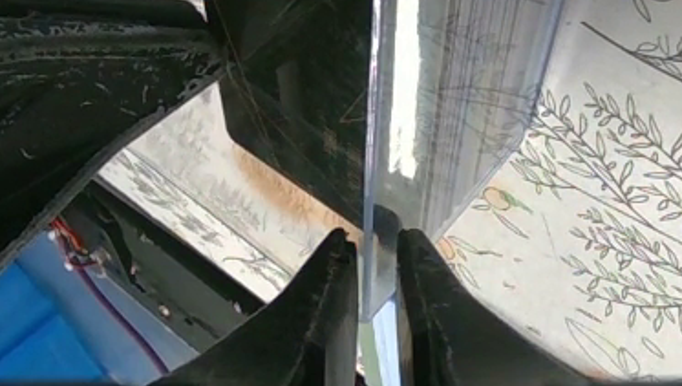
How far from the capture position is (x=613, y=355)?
22.5 centimetres

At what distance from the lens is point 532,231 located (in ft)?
0.697

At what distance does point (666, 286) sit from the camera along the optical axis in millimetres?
190

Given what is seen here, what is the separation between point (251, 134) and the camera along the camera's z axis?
17.4cm

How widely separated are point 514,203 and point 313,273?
105 millimetres

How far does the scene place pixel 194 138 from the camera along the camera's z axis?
0.328 metres

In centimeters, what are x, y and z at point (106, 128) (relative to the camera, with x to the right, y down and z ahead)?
(-4.5, -1.3, 15.4)

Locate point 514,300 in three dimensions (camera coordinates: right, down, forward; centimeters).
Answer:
(5.3, 3.3, 24.2)

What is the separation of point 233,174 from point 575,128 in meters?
0.179

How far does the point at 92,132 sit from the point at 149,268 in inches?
14.48

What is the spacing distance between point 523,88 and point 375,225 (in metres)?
0.050

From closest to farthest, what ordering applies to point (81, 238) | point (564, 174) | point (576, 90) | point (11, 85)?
point (11, 85)
point (576, 90)
point (564, 174)
point (81, 238)

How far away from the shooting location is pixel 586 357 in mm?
235

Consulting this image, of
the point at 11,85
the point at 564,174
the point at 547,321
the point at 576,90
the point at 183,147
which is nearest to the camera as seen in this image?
the point at 11,85

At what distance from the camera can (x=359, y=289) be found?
142 millimetres

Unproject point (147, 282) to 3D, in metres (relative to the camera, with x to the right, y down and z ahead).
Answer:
(-0.126, 0.058, 0.528)

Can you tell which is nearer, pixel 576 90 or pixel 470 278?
pixel 576 90

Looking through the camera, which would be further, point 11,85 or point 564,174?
point 564,174

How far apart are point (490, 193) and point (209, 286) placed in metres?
0.266

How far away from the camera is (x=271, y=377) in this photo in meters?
0.081

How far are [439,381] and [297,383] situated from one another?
14mm

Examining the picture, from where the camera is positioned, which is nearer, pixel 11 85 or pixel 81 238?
pixel 11 85

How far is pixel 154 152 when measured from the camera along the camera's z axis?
1.225 ft
